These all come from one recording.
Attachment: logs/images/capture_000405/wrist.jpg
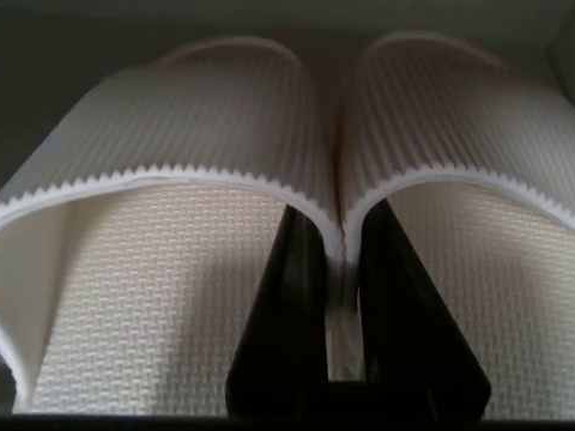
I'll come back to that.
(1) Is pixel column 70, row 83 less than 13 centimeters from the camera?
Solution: No
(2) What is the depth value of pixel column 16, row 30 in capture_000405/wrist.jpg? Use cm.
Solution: 25.6 centimeters
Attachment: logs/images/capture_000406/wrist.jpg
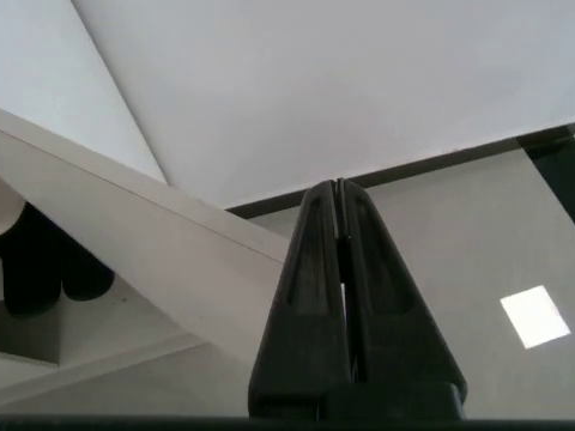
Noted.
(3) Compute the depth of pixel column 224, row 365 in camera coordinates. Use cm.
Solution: 89.0 centimeters
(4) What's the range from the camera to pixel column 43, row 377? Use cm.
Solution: 78.5 centimeters
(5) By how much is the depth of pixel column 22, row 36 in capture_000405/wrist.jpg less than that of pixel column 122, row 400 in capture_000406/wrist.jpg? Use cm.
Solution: 59.3 centimeters
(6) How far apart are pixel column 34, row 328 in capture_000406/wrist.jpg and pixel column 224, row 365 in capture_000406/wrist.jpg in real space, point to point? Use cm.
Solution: 39.7 centimeters
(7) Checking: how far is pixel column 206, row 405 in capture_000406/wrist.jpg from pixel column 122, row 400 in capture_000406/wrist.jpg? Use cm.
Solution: 17.7 centimeters
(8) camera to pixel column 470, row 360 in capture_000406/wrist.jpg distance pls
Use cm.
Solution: 90.6 centimeters
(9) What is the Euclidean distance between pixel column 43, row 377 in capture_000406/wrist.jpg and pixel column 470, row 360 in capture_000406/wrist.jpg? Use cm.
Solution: 92.2 centimeters
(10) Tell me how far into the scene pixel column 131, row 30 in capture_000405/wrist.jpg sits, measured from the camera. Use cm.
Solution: 25.2 centimeters
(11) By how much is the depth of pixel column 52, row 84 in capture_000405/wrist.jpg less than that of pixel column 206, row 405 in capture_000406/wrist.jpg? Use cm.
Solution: 60.4 centimeters
